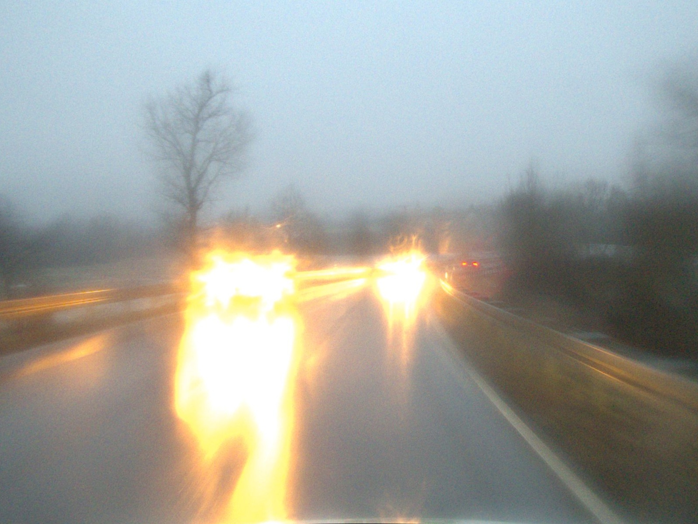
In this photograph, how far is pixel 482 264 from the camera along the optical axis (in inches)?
2917

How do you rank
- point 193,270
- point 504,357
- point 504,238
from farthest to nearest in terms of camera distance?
point 193,270, point 504,238, point 504,357

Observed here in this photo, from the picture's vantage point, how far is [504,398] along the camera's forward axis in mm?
7854

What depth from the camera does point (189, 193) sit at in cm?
6547

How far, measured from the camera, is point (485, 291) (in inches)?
605

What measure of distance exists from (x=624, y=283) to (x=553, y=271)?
553 inches

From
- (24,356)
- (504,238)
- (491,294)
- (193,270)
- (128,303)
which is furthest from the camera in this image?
(193,270)

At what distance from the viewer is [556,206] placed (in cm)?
3804

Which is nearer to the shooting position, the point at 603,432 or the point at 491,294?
the point at 603,432

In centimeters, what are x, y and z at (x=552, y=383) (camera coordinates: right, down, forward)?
(263, 149, 903)

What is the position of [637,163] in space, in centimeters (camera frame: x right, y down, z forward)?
(551, -179, 1335)

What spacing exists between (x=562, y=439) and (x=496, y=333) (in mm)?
8387

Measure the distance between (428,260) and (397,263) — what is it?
3896cm

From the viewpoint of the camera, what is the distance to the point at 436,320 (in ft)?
59.2

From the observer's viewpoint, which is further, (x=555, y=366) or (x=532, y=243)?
(x=532, y=243)

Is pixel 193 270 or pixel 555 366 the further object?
pixel 193 270

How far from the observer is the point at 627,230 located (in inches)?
515

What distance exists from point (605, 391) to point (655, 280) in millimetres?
7338

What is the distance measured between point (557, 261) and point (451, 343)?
1767cm

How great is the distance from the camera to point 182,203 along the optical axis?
64.9 m

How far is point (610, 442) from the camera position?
6.27 m

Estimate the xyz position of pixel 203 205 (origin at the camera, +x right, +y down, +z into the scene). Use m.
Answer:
(-13.50, -4.94, 65.64)

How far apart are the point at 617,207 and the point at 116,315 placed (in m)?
12.0
